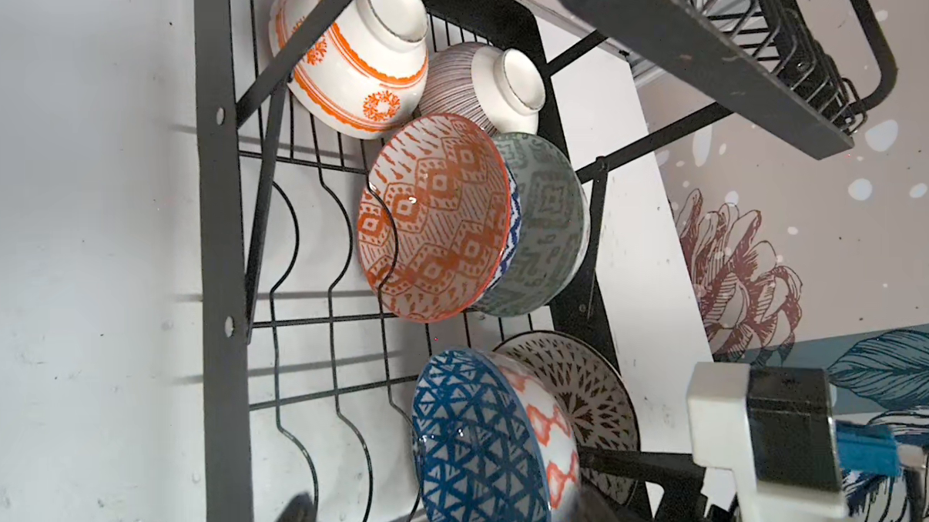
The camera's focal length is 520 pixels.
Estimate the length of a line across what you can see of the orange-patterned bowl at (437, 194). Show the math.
Actual size ≈ 11.7 cm
Edges: (434, 115), (434, 320)
Size in the image = 320 - 115 = 205 px
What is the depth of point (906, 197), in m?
0.58
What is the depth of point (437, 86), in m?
0.39
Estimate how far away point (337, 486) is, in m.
0.29
